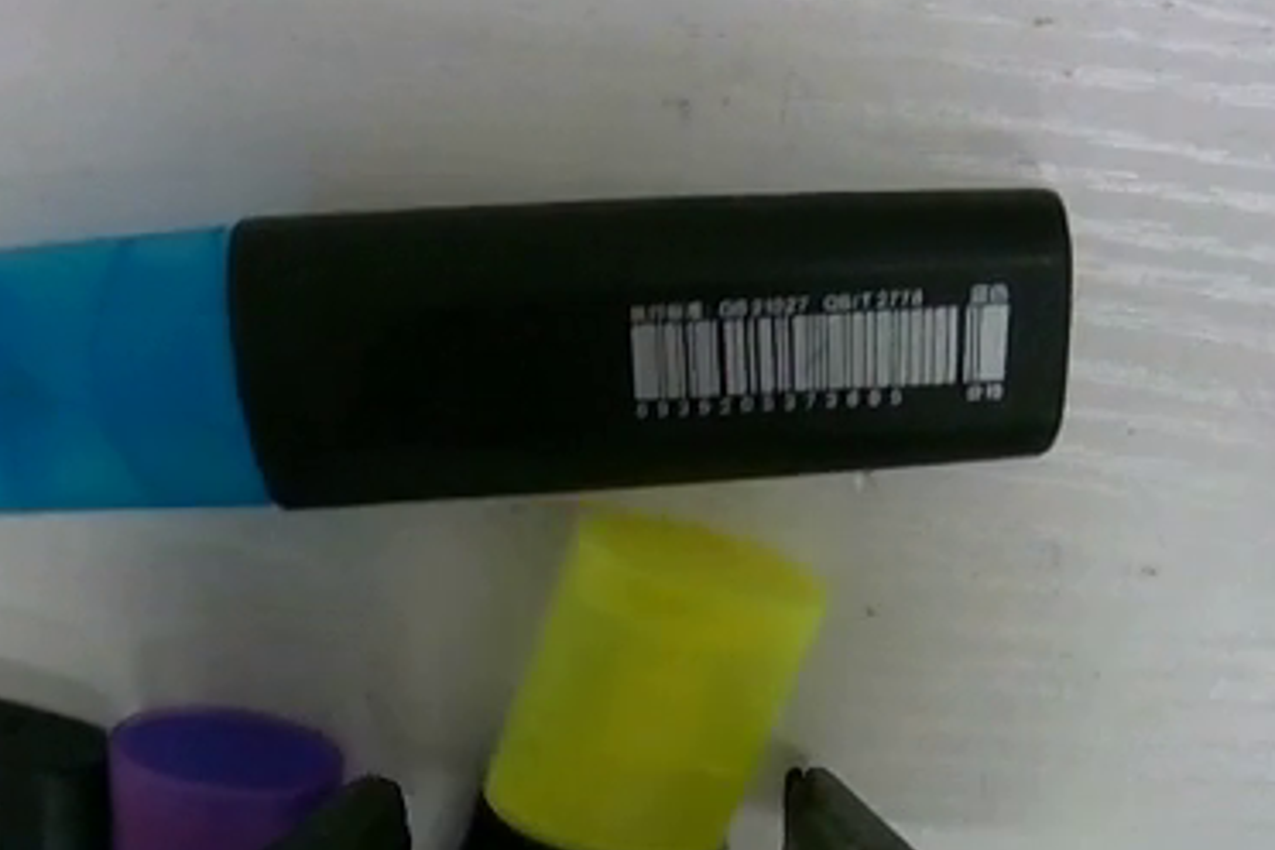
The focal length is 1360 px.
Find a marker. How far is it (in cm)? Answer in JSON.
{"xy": [491, 351], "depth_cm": 11.7}
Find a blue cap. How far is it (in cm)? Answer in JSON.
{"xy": [73, 361], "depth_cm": 12.1}
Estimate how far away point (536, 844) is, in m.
0.141
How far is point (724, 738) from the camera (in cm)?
13.7
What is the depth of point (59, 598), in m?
0.149
